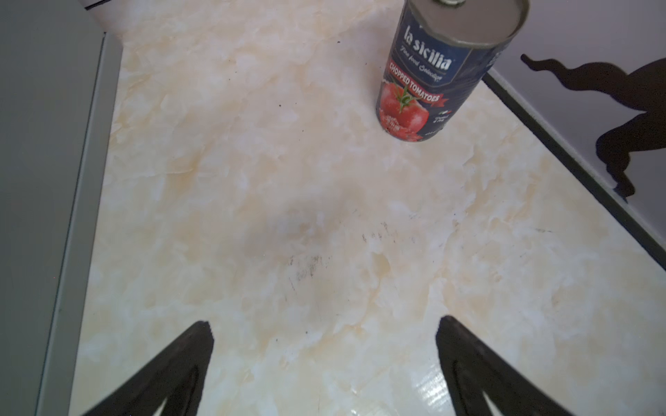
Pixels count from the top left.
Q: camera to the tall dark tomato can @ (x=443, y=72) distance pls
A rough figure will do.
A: 16 cm
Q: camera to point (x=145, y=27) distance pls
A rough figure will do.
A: 29 cm
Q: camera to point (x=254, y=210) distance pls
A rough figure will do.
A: 22 cm
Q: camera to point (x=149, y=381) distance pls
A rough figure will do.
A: 6 cm
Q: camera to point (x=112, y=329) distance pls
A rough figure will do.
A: 19 cm
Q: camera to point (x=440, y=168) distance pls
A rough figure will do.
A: 23 cm
